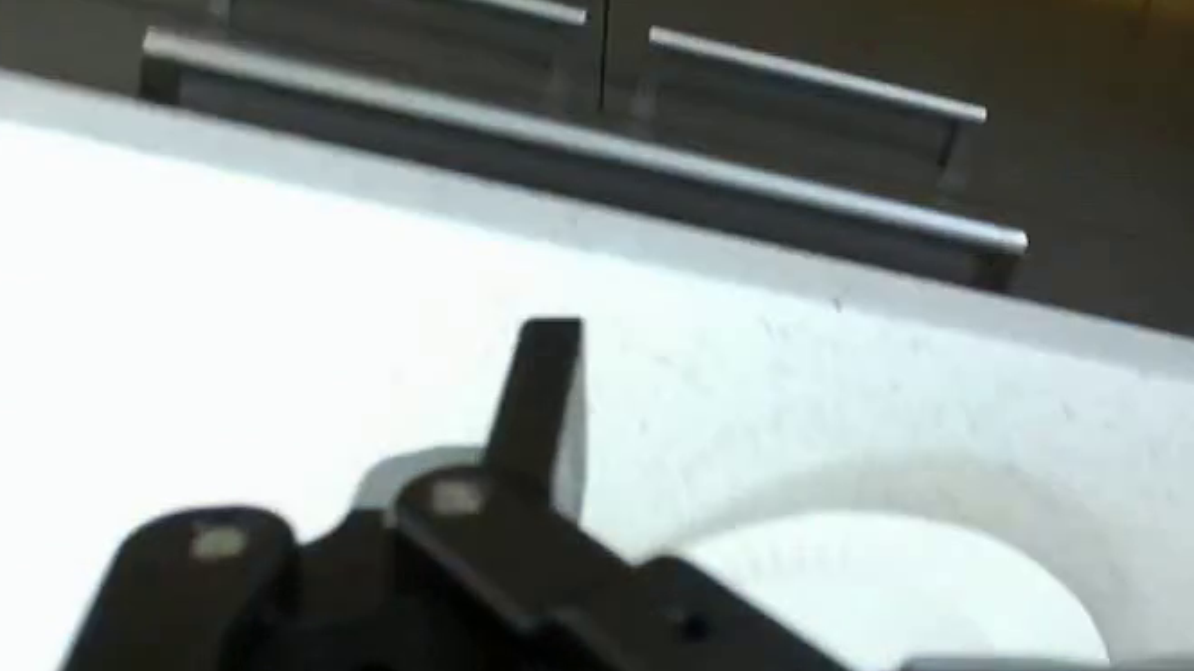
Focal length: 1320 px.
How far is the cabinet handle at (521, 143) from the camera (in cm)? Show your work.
Actual size ≈ 31.1 cm
Edges: (143, 59), (1022, 255)
Size in pixels = √((1022 − 143)² + (255 − 59)²) = 901 px
Distance from the camera = focal length × actual size / size in pixels = 1320 × 31.1 / 901 = 45.6 cm
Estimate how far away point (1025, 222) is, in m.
0.573
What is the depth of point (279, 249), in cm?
37.9
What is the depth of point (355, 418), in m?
0.406
